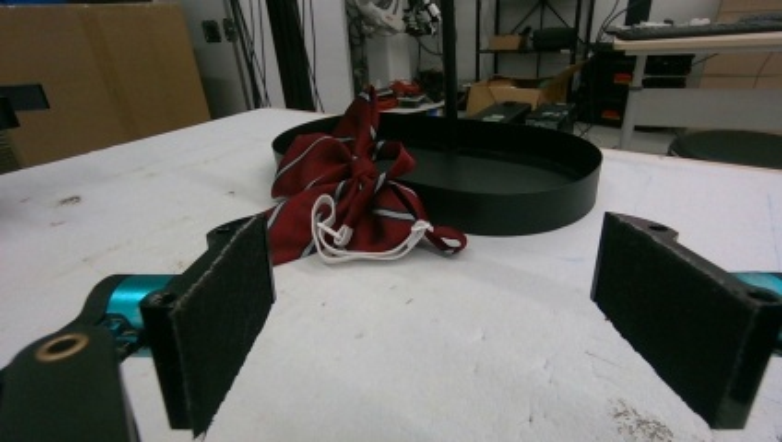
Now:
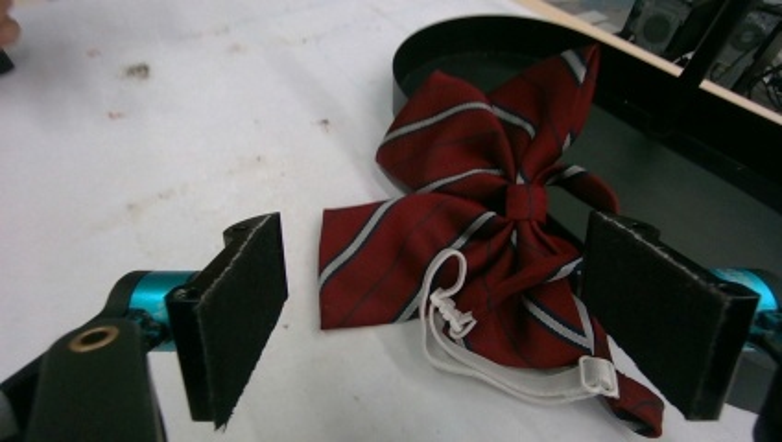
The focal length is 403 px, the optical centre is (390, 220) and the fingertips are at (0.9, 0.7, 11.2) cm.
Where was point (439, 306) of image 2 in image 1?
[322, 227]
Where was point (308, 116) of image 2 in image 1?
[218, 192]
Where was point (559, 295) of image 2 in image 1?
[389, 198]
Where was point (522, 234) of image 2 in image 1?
[362, 180]
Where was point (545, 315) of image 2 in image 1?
[385, 211]
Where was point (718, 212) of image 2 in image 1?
[494, 173]
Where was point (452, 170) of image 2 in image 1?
[317, 173]
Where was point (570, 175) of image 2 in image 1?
[380, 147]
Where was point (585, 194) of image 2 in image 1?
[392, 155]
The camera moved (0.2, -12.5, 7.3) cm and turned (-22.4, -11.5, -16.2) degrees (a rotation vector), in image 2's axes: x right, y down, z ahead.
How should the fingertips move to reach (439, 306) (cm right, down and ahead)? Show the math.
Same point in image 1: (322, 227)
Lens distortion: small
Without the rotation = (322, 227) rotated by (22.4, 11.5, 16.2) degrees = (426, 55)
Disparity in y = 55 - 306 = -251 px
Pixels from centre = 55 - 220 = -165 px
Depth = (focal length × move down - pixels from centre × move ahead) / disparity = (403 × (-12.5) - (-165) × 7.3) / (-251) = (-5037.5 - (-1204.5)) / (-251) = -3833 / (-251) = 15.3 cm
Right of the camera = (x - centre x) × depth / focal length = (439 - 390) × 15.3 / 403 = 1.9 cm
Down from the camera = (y - centre y) × depth / focal length = (306 - 220) × 15.3 / 403 = 3.3 cm
Offset = (right, down, depth) - fingertips = (1.9, 3.3, 15.3) - (0.9, 0.7, 11.2) = (1.0, 2.6, 4.1) cm
Between the fingers? no
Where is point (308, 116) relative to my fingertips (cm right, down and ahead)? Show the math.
Same point in image 1: (218, 192)
Lens distortion: small
Without the rotation = (218, 192) rotated by (22.4, 11.5, 16.2) degrees = (330, -12)
Disparity in y = -12 - 116 = -128 px
Pixels from centre = -12 - 220 = -232 px
Depth = (focal length × move down - pixels from centre × move ahead) / disparity = (403 × (-12.5) - (-232) × 7.3) / (-128) = (-5037.5 - (-1693.6)) / (-128) = -3343.9 / (-128) = 26.1 cm
Right of the camera = (x - centre x) × depth / focal length = (308 - 390) × 26.1 / 403 = -5.3 cm
Down from the camera = (y - centre y) × depth / focal length = (116 - 220) × 26.1 / 403 = -6.7 cm
Offset = (right, down, depth) - fingertips = (-5.3, -6.7, 26.1) - (0.9, 0.7, 11.2) = (-6.2, -7.4, 14.9) cm
Between the fingers? no
